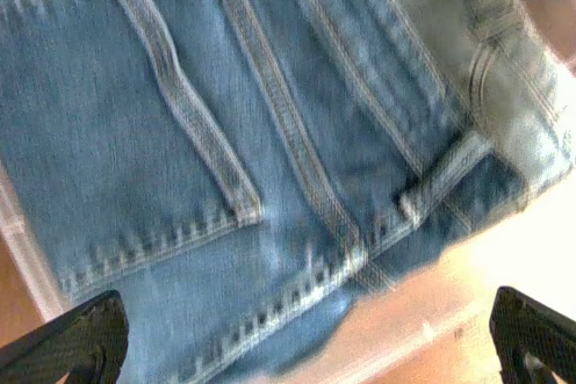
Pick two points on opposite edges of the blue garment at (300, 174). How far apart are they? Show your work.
Real span ≈ 31.4 cm
Edges: (9, 174), (563, 174)
Span in the image = 563 − 9 = 554 px
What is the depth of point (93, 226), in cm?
17.0
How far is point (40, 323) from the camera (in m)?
0.285
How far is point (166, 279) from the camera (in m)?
0.171
